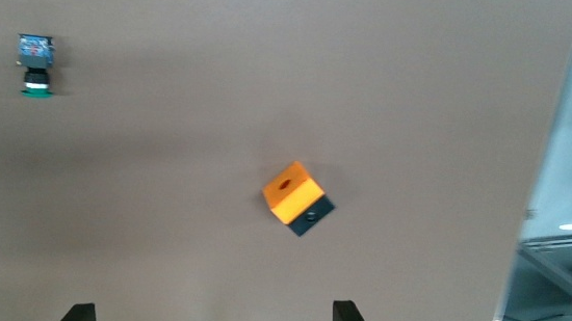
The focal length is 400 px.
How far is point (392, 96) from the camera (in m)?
0.617
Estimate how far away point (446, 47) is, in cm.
60.0
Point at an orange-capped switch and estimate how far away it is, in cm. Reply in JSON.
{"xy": [297, 202], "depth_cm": 57.2}
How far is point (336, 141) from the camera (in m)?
0.631
